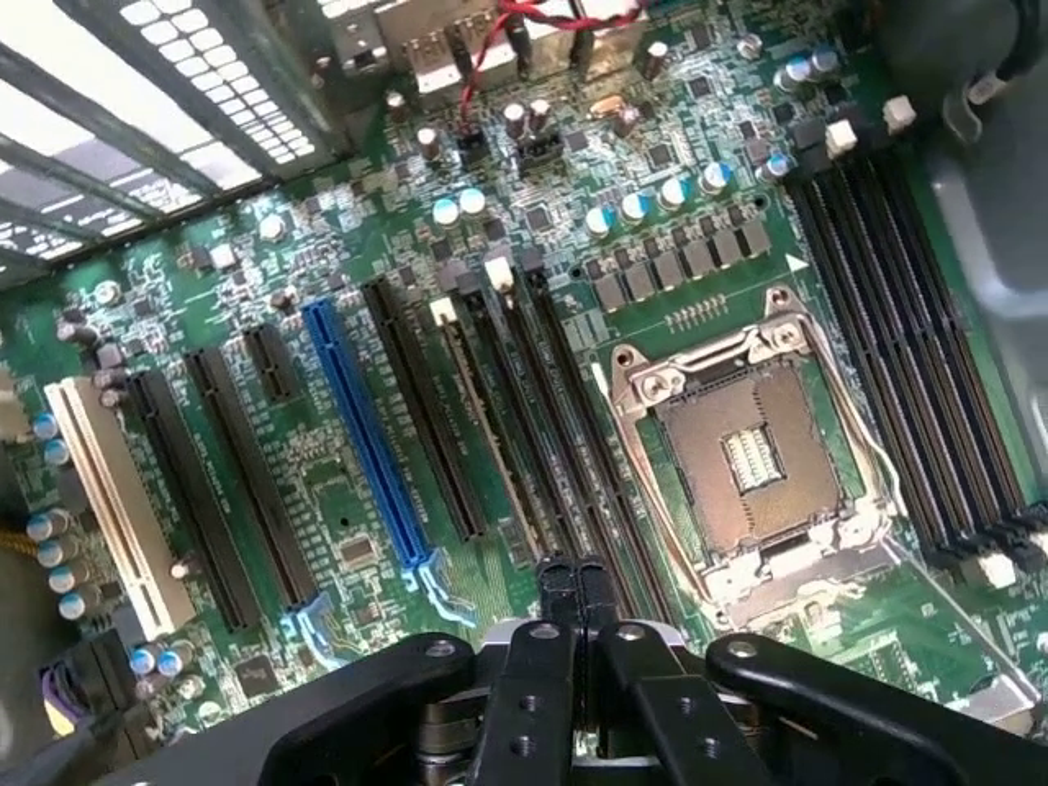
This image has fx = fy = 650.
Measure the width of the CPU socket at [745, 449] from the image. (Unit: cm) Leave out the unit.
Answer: 7.7
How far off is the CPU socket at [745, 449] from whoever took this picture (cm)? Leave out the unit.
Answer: 21.6
